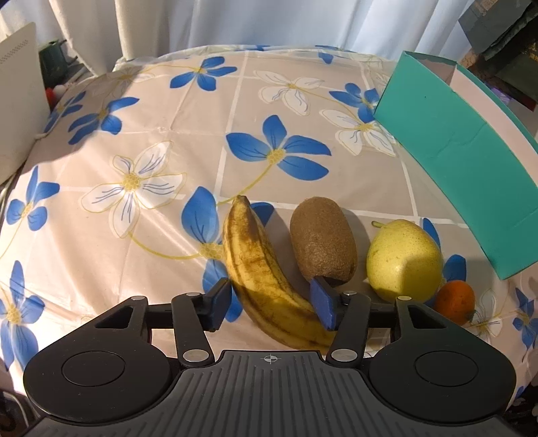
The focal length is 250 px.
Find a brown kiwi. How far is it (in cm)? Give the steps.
Location: (322, 235)
Endpoints: (312, 197), (334, 285)
Span in pixels = √((334 − 312)² + (285 − 197)²) = 91 px
Actual span ≈ 6.6 cm
Depth = focal length × actual span ÷ span in pixels = 250 × 6.6 ÷ 91 = 18.1 cm
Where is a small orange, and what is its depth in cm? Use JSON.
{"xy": [454, 299], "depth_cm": 15.6}
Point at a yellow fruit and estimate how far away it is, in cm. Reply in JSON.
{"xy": [404, 260], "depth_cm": 15.3}
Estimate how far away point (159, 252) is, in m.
0.18
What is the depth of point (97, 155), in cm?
22.6
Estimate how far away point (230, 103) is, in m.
0.28
